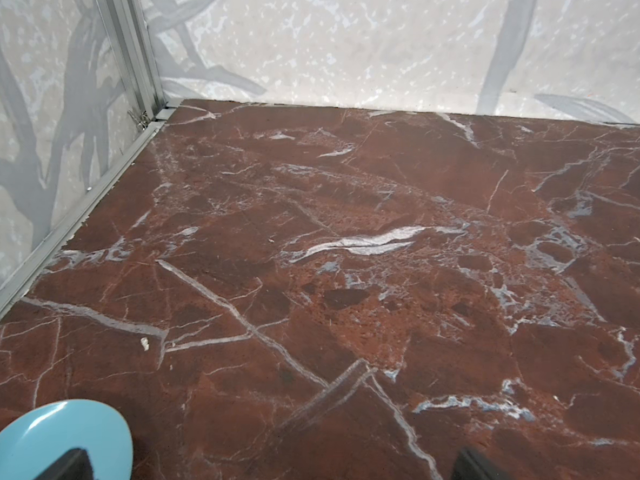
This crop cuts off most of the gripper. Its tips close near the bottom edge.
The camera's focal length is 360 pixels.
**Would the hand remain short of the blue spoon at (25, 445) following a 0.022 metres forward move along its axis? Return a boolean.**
True

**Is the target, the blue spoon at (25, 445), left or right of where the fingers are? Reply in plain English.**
Left, I think.

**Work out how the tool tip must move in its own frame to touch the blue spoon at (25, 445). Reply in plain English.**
The gripper should go 0.107 metres to the left, 0.051 metres down and 0.049 metres forward.

